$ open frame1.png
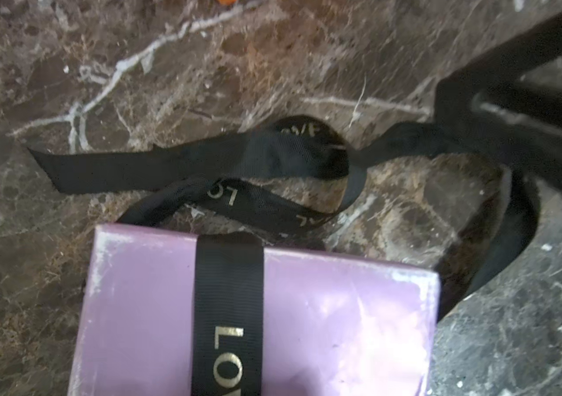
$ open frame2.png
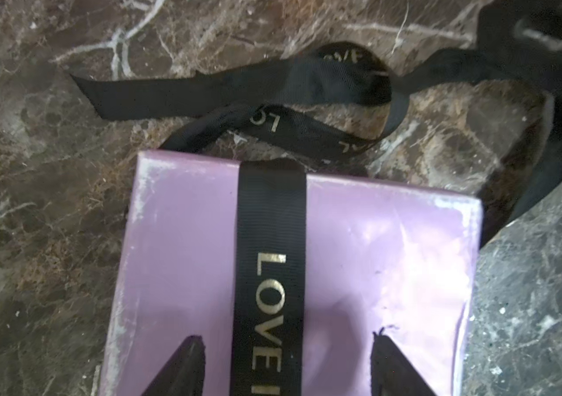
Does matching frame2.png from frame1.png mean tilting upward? no
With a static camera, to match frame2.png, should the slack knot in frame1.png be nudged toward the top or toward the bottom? toward the top
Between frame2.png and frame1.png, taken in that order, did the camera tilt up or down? up
